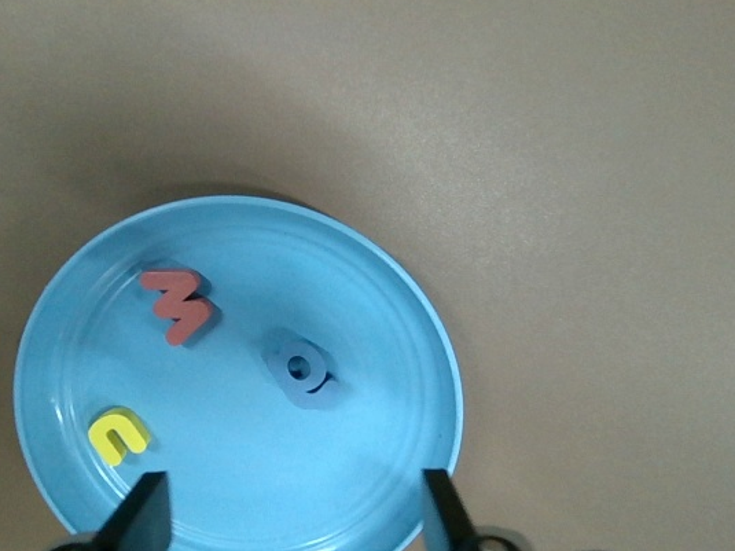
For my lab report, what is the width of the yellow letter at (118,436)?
2.5cm

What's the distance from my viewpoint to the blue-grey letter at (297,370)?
24.6cm

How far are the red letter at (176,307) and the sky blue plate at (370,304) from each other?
8.6cm

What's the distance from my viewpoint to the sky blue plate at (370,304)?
23.6cm

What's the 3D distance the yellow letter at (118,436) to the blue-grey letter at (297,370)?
9.2cm

